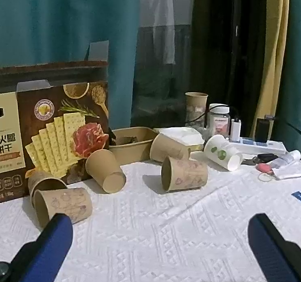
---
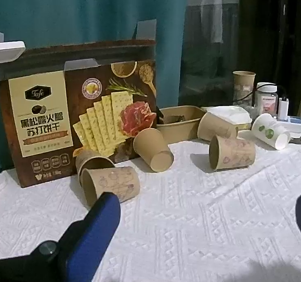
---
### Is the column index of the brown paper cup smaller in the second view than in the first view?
no

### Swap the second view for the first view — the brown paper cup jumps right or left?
left

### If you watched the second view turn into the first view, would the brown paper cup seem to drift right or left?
left

